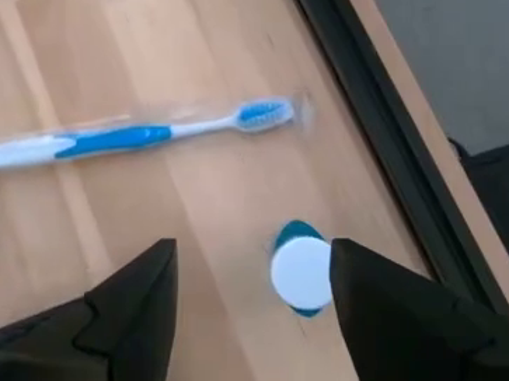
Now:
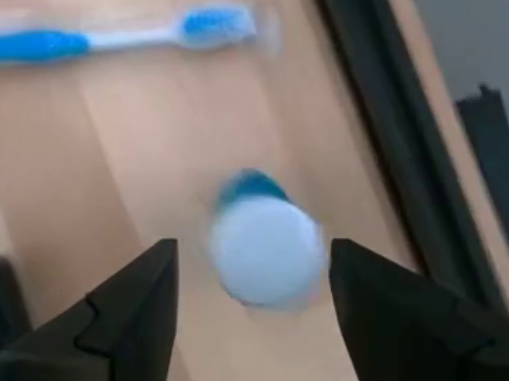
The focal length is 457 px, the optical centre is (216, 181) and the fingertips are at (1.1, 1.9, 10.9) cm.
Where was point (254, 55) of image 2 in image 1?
[295, 134]
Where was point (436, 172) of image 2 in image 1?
[442, 209]
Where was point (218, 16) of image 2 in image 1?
[265, 105]
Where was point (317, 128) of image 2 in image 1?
[349, 187]
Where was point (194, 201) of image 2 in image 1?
[256, 248]
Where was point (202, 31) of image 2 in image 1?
[254, 117]
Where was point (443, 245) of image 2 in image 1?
[455, 268]
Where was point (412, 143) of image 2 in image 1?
[424, 191]
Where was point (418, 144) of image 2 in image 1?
[427, 190]
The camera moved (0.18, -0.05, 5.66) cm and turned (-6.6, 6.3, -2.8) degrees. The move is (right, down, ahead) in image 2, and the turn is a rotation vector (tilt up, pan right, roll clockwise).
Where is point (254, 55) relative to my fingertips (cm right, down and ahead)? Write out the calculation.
In image 1: (295, 134)
Lens distortion: small
Corrected for the turn = (295, 134) rotated by (6.6, -6.3, 2.8) degrees = (248, 84)
Shift in y = 84 − 55 = 29 px
Pixels from centre = 84 − 181 = -97 px
Depth = (focal length × move down − pixels from centre × move ahead) ÷ shift = (457 × (-0.05) − (-97) × 5.66) ÷ 29 = (-22.85 − (-549.02)) ÷ 29 = 526.17 ÷ 29 = 18.1 cm
Right of the camera = (x − centre x) × depth ÷ focal length = (254 − 216) × 18.1 ÷ 457 = 1.5 cm
Down from the camera = (y − centre y) × depth ÷ focal length = (55 − 181) × 18.1 ÷ 457 = -5.0 cm
From the fingertips = (right, down, depth) − fingertips = (1.5, -5.0, 18.1) − (1.1, 1.9, 10.9) = (0.4, -6.9, 7.2) cm
Between the fingers? no
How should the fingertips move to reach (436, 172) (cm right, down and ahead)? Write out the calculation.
In image 1: (442, 209)
Lens distortion: small
Corrected for the turn = (442, 209) rotated by (6.6, -6.3, 2.8) degrees = (382, 165)
Shift in x = 382 − 436 = -54 px
Pixels from centre = 382 − 216 = 166 px
Depth = (focal length × move right − pixels from centre × move ahead) ÷ shift = (457 × 0.18 − 166 × 5.66) ÷ (-54) = (82.26 − 939.56) ÷ (-54) = -857.3 ÷ (-54) = 15.9 cm
Right of the camera = (x − centre x) × depth ÷ focal length = (436 − 216) × 15.9 ÷ 457 = 7.7 cm
Down from the camera = (y − centre y) × depth ÷ focal length = (172 − 181) × 15.9 ÷ 457 = -0.3 cm
From the fingertips = (right, down, depth) − fingertips = (7.7, -0.3, 15.9) − (1.1, 1.9, 10.9) = (6.6, -2.2, 5.0) cm
Between the fingers? no
